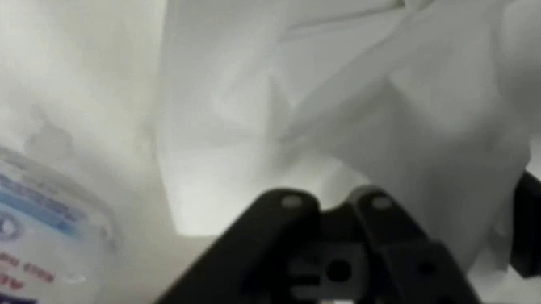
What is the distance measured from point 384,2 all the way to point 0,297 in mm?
134

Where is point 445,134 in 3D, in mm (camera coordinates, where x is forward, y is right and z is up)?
(146, 44, 4)

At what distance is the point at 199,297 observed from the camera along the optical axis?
0.320 feet

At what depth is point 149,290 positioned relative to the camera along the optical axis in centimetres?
24.0

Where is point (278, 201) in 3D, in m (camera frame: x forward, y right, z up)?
(0.126, 0.002, -0.010)

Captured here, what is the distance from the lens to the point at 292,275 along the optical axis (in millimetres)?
120

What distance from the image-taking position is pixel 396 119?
0.495 ft

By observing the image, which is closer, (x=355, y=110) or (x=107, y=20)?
(x=355, y=110)

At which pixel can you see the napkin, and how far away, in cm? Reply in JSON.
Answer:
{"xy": [460, 52], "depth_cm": 15.0}

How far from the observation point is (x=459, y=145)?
14.5 centimetres

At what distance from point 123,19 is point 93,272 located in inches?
3.33

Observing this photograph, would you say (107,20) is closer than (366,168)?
No

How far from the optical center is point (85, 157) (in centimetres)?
21.9

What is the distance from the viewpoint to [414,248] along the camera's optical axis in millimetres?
100

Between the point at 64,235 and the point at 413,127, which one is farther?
the point at 64,235

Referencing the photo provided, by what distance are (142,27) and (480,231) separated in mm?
129

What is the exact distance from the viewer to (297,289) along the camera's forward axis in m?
0.122

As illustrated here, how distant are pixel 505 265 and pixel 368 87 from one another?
0.057 m
